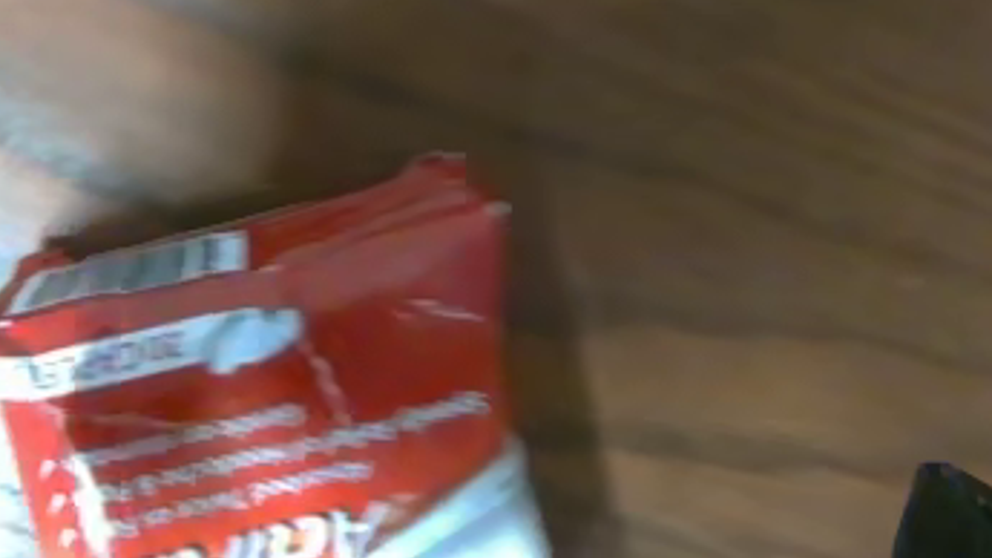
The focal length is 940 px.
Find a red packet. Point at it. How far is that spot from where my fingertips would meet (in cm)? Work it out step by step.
Where the fingertips would meet: at (432, 534), depth: about 9.5 cm
Red packet: at (300, 455), depth: about 12.0 cm
Ahead = object depth - fingertip depth = 12.0 - 9.5 = 2.5 cm
Right of the fingertips: about -1.7 cm
Down from the fingertips: about -0.1 cm
Total distance = sqrt(ahead^2 + right^2 + down^2) = sqrt(2.5^2 + (-1.7)^2 + (-0.1)^2) = 3.0 cm
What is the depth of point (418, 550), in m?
0.12
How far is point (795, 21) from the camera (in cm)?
16.1
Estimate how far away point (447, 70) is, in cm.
15.2
